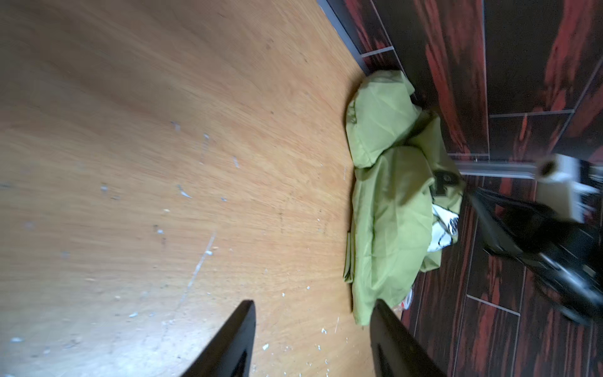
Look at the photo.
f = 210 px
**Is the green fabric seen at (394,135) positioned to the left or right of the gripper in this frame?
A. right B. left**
A

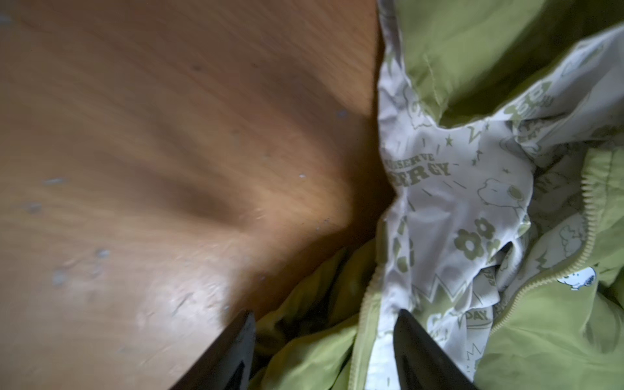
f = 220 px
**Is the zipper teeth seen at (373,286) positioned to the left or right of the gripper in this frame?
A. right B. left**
A

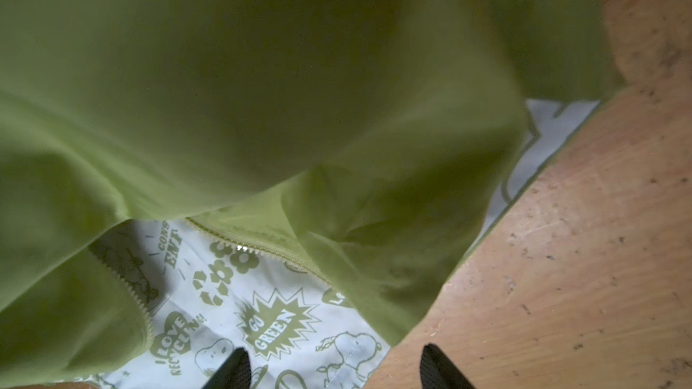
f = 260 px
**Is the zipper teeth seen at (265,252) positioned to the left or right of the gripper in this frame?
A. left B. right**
A

